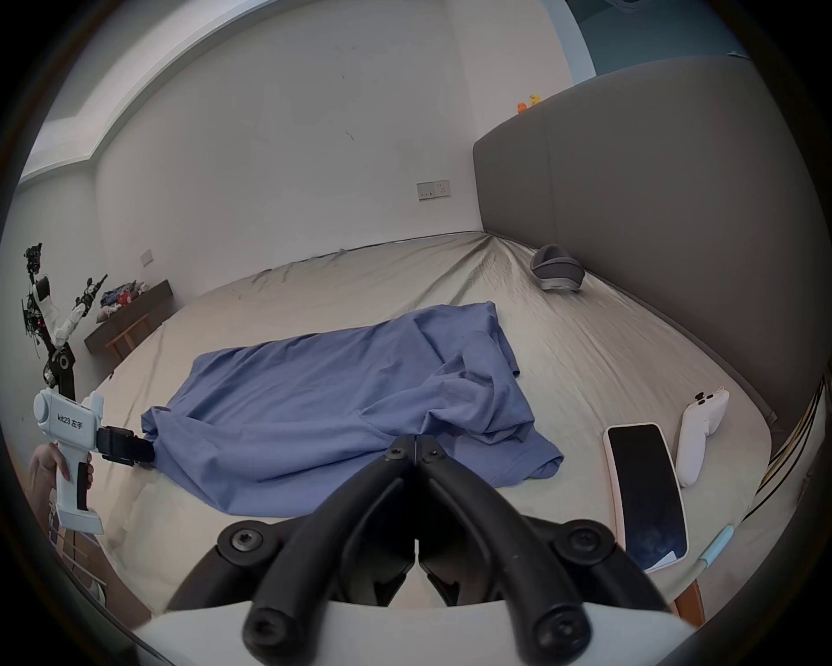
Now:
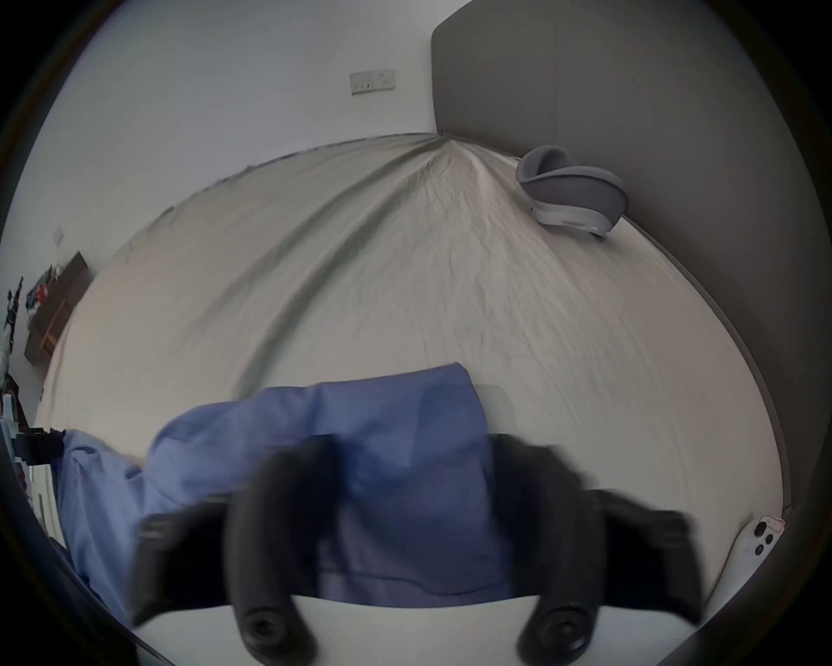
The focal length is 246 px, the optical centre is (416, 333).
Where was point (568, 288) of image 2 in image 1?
[549, 313]
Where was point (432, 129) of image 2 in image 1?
[479, 227]
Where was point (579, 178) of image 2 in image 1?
[555, 264]
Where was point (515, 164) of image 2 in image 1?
[533, 254]
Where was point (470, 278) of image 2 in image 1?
[507, 312]
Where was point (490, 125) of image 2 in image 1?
[520, 227]
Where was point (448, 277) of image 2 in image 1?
[498, 312]
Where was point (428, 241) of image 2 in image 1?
[488, 300]
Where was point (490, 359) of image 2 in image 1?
[515, 333]
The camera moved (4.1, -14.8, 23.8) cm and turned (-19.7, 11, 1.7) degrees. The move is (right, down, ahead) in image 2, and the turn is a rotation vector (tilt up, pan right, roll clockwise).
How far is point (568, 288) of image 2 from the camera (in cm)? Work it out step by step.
Match in image 1: (549, 313)
Lens distortion: too large to triangulate
Estimated depth ≈ 16.8 cm
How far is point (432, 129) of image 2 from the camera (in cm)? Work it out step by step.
Match in image 1: (479, 227)
Lens distortion: too large to triangulate
Estimated depth ≈ 82.7 cm
